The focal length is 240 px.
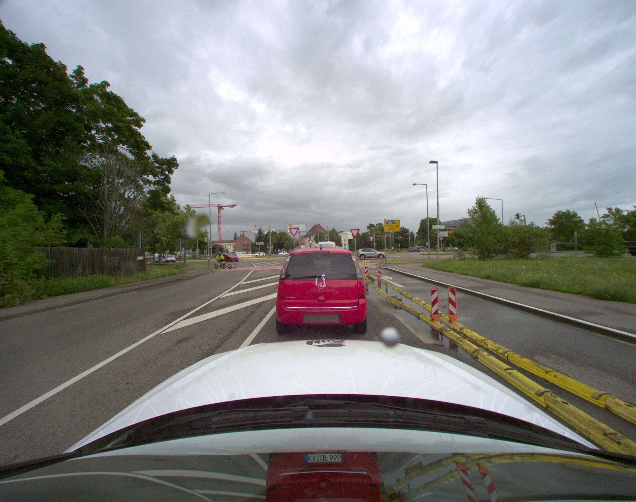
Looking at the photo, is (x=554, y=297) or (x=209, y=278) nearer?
(x=554, y=297)

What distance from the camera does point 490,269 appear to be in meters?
12.1

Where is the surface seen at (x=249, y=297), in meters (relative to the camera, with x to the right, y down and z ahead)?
(-2.51, 1.62, 8.24)

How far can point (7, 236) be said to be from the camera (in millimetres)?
8186

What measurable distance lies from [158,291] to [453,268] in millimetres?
15603

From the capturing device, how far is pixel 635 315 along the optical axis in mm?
4801

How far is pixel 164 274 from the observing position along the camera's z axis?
17.0 meters

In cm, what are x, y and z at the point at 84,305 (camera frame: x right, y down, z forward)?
(-821, 192, 821)

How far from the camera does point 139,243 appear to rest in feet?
55.2

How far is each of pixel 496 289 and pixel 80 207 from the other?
2425cm

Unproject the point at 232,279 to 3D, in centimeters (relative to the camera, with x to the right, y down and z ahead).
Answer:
(-567, 184, 1505)

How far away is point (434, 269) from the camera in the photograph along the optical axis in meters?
15.9

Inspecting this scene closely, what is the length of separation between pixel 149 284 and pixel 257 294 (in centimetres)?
857

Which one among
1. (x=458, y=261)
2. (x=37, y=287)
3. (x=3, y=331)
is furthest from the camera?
(x=458, y=261)

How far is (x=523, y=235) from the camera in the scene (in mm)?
20579

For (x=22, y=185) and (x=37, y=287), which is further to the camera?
(x=22, y=185)

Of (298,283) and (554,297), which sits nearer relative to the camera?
(298,283)

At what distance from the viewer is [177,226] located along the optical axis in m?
34.8

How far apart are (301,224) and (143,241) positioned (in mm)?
12524

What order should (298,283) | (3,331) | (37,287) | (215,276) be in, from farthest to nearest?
(215,276)
(37,287)
(3,331)
(298,283)

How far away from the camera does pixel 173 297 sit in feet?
29.9

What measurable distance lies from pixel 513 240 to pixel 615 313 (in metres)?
18.1

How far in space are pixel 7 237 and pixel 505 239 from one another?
1237 inches
